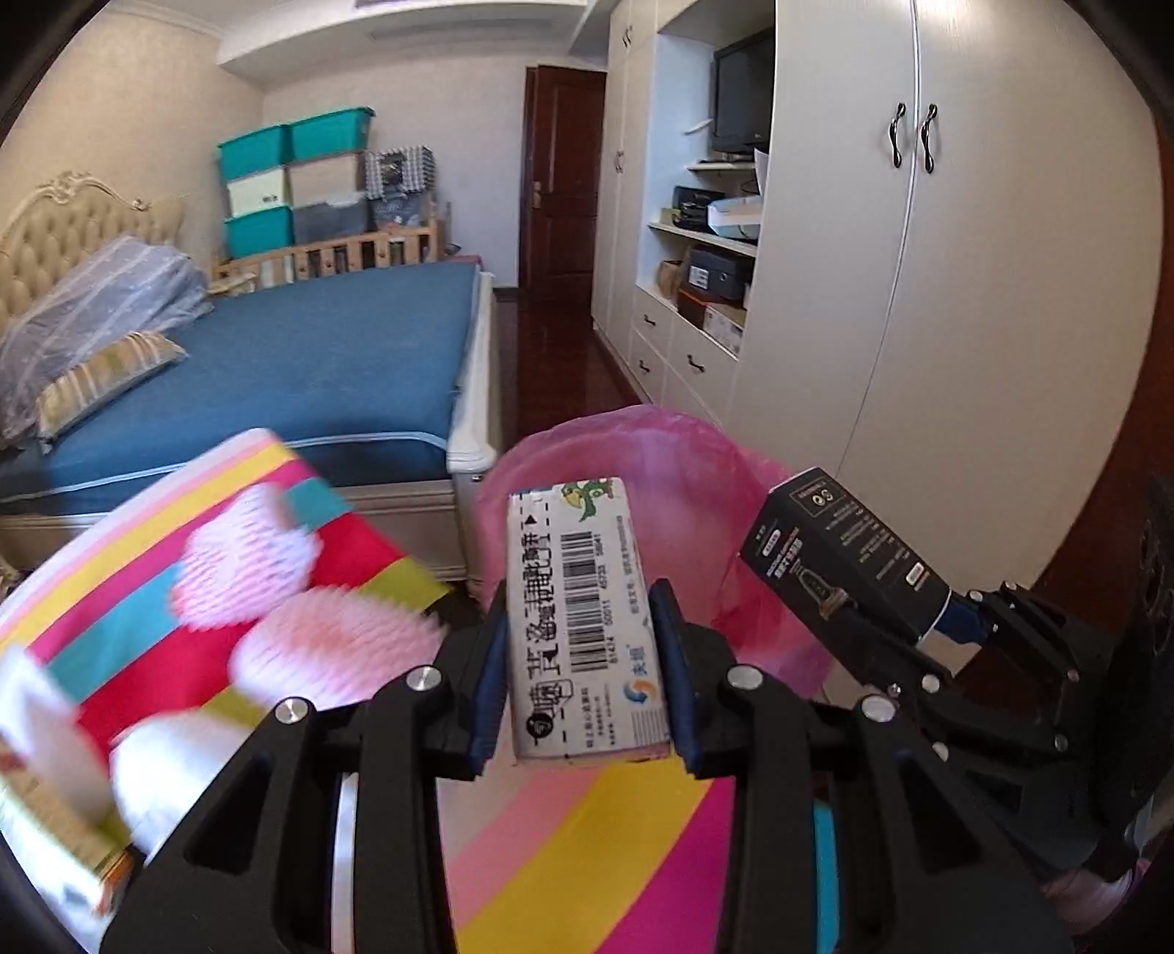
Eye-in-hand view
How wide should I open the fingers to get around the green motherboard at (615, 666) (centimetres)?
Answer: not in this picture
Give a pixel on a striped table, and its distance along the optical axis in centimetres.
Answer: (588, 867), 13.0cm
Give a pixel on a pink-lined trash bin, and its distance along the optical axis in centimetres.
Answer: (646, 456), 36.7cm
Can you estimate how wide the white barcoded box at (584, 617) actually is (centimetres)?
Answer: 3.3cm
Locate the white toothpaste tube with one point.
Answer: not visible
